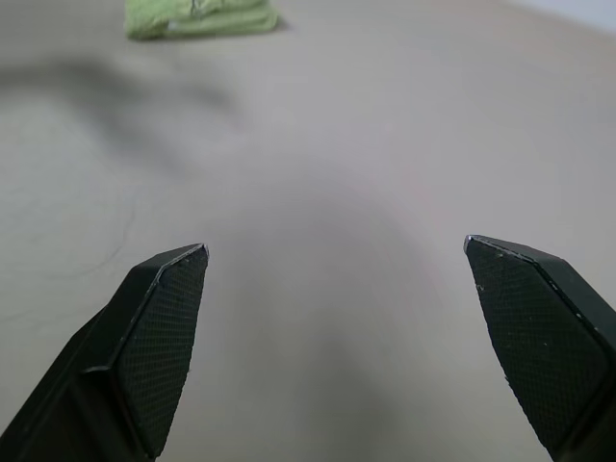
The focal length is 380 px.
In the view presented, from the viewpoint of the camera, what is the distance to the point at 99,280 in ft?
0.561

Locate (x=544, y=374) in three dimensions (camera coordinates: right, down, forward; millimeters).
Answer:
(45, 27, 71)

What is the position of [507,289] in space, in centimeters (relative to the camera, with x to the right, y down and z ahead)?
(4.5, 1.3, 8.3)

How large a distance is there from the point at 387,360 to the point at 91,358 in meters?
0.109

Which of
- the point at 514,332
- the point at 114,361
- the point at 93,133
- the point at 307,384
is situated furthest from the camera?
the point at 93,133

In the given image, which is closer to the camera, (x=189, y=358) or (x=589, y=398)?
(x=589, y=398)

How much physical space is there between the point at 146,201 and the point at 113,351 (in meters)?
0.161

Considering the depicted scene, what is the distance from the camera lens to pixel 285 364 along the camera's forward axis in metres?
0.141

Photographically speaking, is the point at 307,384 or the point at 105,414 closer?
the point at 105,414

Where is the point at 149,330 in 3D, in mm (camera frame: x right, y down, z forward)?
(-28, 18, 68)

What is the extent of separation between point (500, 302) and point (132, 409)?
0.256 feet

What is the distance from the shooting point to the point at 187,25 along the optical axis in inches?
15.15

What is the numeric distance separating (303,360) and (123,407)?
0.297 ft

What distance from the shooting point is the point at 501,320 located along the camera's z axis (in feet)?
0.279

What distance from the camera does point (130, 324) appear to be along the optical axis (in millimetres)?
63

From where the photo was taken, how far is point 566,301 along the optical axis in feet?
0.218

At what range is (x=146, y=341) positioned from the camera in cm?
6.7

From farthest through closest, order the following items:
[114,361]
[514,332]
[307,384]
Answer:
[307,384] → [514,332] → [114,361]

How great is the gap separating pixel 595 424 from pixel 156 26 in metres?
0.438

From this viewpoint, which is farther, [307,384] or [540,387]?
[307,384]

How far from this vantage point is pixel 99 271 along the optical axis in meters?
0.174

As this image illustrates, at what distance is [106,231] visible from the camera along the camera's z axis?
19.1cm
